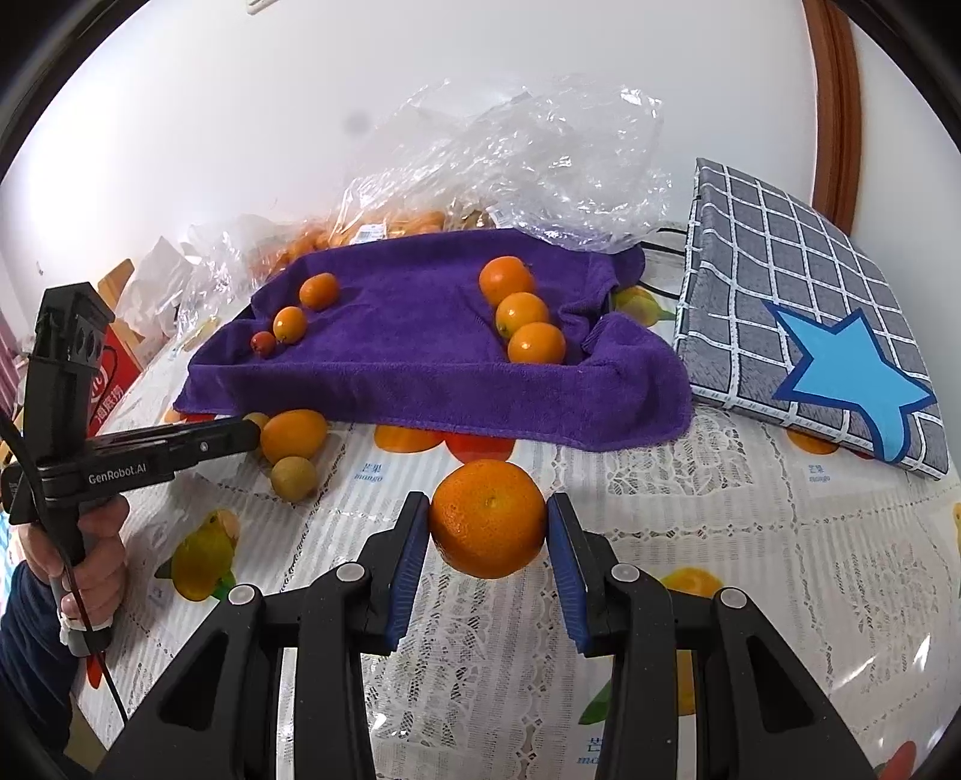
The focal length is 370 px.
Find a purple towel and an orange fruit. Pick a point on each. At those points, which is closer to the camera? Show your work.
Purple towel: pixel (408, 348), depth ≈ 25.5 cm
Orange fruit: pixel (488, 513), depth ≈ 10.7 cm
Depths: 10.7 < 25.5
Answer: orange fruit
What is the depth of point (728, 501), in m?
0.144
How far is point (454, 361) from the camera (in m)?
0.237
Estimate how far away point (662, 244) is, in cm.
32.3
